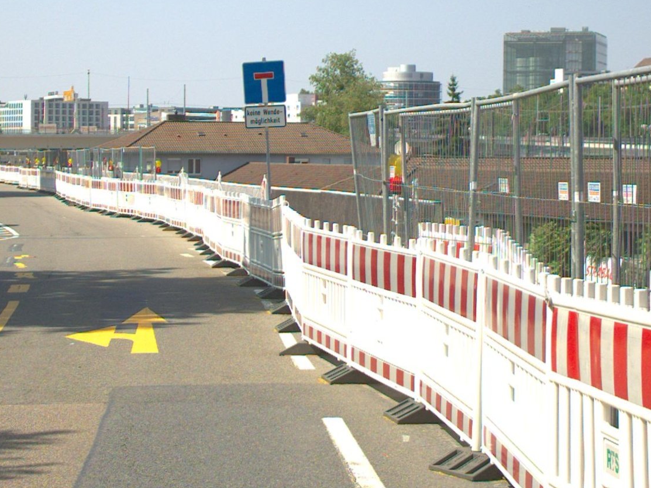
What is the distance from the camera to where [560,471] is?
799 centimetres

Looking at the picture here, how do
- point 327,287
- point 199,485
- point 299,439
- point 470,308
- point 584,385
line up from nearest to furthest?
point 584,385 → point 199,485 → point 470,308 → point 299,439 → point 327,287

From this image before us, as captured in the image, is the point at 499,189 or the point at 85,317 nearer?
the point at 499,189

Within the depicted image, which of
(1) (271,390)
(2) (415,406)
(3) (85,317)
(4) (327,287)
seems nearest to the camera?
(2) (415,406)

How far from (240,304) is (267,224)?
2.95 metres

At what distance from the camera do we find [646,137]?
9059 millimetres

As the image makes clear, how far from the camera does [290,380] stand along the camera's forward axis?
1476cm

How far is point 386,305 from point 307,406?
38.2 inches

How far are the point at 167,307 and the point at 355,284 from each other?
7528 mm

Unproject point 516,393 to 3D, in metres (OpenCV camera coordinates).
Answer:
(0.89, 0.69, 9.43)

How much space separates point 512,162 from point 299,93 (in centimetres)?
1607

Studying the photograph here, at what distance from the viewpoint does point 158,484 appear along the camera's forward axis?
388 inches

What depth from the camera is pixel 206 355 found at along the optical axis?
16791 millimetres

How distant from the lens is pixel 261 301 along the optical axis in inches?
894

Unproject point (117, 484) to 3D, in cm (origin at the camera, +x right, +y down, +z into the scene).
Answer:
(-103, 119, 999)

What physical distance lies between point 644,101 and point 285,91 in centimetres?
1956

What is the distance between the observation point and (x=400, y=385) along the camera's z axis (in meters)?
13.2

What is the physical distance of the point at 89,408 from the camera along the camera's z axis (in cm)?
1319

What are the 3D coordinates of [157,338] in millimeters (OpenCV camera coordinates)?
(-1549, 864, 18406)

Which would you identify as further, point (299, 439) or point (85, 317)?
point (85, 317)

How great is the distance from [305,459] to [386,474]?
694mm

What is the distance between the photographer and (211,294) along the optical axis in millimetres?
23747

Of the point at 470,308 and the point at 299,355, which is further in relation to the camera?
the point at 299,355
